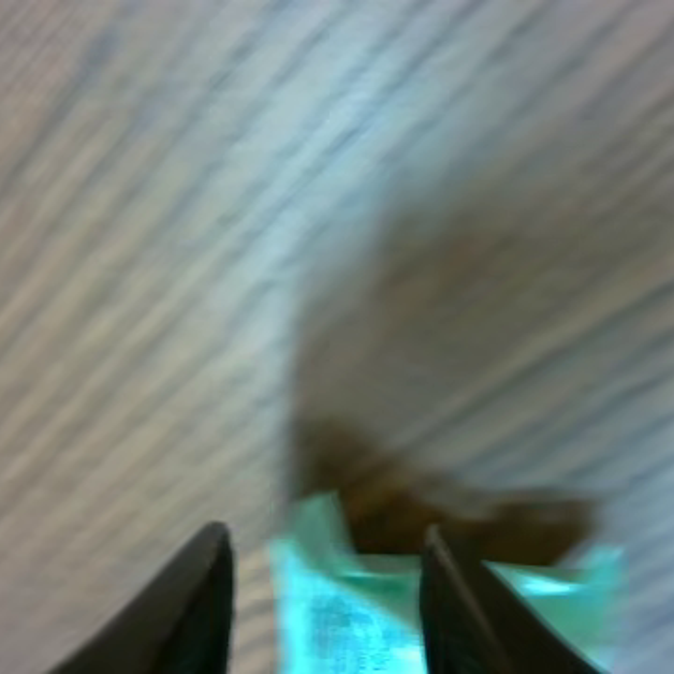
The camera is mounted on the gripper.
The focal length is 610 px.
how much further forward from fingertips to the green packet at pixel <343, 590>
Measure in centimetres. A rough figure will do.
4 cm

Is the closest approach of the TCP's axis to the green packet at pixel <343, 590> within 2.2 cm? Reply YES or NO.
NO

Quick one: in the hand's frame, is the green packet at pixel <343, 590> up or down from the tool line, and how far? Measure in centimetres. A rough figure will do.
down by 5 cm

